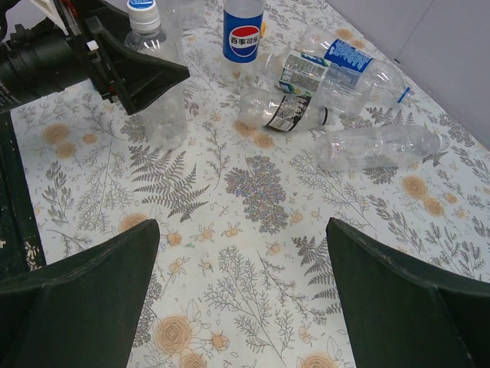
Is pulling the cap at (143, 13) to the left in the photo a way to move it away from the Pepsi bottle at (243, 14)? yes
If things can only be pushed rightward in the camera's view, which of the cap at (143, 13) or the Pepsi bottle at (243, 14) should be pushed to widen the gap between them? the Pepsi bottle
